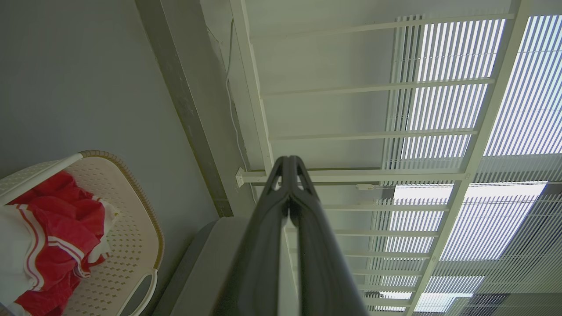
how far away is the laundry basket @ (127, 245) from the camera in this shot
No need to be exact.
17 in

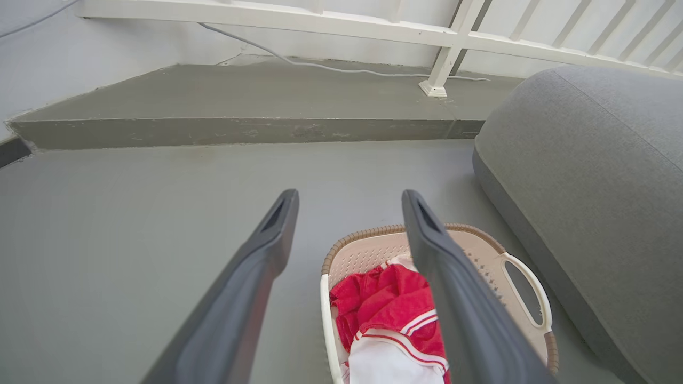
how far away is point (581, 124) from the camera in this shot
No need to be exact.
15 in

